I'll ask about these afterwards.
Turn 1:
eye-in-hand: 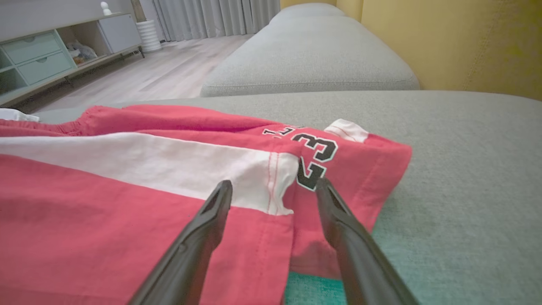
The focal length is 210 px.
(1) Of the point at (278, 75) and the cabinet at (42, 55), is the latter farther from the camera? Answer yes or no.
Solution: yes
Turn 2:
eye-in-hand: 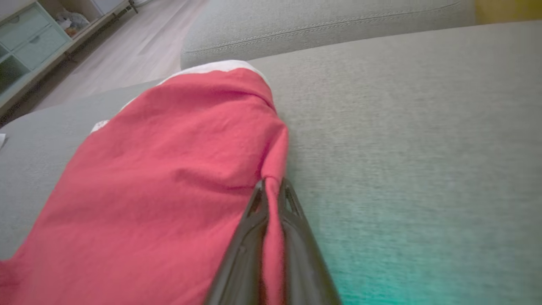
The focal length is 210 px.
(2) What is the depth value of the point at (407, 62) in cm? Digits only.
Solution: 17.2
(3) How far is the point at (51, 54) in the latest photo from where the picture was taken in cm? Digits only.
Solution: 153.1
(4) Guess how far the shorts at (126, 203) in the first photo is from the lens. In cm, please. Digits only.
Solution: 13.2
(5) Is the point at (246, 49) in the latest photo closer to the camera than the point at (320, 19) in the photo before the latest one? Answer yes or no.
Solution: yes
